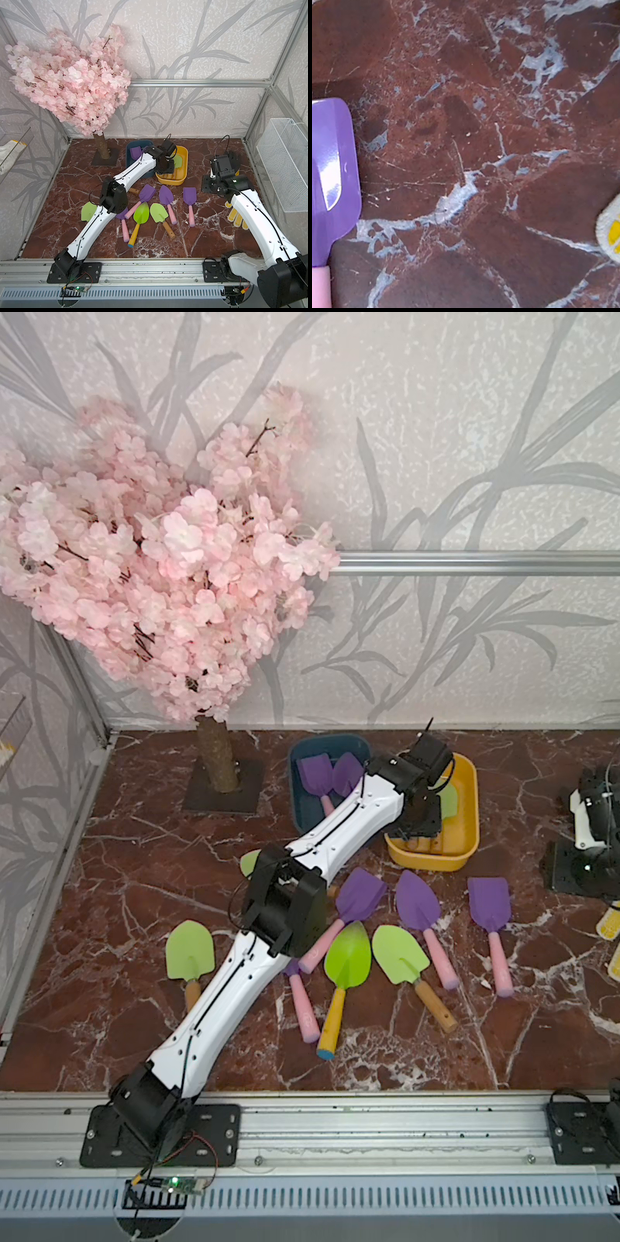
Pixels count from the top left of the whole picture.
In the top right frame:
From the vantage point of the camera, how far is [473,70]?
281 millimetres

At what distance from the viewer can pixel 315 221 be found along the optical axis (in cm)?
26.4

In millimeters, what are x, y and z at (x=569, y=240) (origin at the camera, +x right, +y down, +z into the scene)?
(59, 48, 286)

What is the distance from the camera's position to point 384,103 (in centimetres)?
27.6

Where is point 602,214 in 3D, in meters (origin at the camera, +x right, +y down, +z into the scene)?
(0.077, 0.032, 0.284)

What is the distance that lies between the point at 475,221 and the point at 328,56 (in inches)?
5.58

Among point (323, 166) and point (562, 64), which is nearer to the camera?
point (323, 166)

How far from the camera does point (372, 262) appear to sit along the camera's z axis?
275 mm

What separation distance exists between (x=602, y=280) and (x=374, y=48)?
19.7 centimetres

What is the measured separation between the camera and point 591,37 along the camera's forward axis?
0.287 m

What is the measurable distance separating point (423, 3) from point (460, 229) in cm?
14.2

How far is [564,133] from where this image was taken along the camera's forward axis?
286mm

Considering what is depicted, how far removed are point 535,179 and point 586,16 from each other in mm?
104

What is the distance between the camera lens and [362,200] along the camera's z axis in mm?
274

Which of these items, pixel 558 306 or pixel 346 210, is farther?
pixel 558 306

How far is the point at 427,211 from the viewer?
27.8 cm

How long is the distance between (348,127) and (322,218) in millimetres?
61

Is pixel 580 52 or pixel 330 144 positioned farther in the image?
pixel 580 52

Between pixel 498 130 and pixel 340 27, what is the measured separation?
0.412ft

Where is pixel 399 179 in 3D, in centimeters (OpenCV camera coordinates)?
(-4.6, 1.6, 27.6)

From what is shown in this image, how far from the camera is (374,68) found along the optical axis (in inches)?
10.83
